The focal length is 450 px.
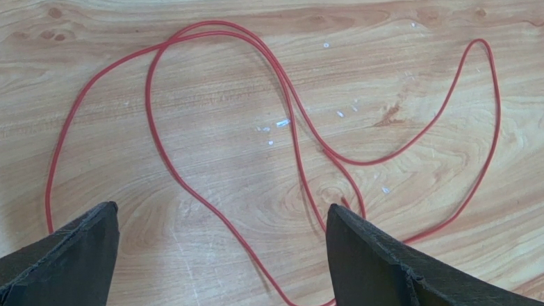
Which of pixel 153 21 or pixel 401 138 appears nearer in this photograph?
pixel 153 21

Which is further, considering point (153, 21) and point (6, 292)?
point (153, 21)

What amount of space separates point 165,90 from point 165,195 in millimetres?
51

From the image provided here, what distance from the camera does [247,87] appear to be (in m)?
0.239

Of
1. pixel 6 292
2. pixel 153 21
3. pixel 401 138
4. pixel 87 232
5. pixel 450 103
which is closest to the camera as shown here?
pixel 6 292

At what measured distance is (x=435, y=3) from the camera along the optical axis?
1.008ft

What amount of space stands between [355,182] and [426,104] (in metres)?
0.076

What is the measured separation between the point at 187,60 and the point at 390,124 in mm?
132

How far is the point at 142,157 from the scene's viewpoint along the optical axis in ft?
0.691

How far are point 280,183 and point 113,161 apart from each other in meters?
0.089

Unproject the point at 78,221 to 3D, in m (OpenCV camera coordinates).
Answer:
(-0.053, 0.019, 0.118)

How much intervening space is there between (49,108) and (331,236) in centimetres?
13.5

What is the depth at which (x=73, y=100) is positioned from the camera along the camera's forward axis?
19.7cm

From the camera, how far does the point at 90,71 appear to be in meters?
0.201

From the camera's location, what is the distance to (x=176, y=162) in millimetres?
218

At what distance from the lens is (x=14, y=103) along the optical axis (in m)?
0.185

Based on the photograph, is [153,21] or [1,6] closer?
[1,6]

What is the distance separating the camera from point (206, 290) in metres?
0.223

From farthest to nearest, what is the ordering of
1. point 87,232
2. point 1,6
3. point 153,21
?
point 153,21 > point 1,6 > point 87,232

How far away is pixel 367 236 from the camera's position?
0.373 ft

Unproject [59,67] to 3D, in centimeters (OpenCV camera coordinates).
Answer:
(-9.6, -3.9, 19.4)

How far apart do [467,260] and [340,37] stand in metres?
0.170

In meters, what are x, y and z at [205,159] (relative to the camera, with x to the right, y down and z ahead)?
(-0.034, 0.004, 0.226)
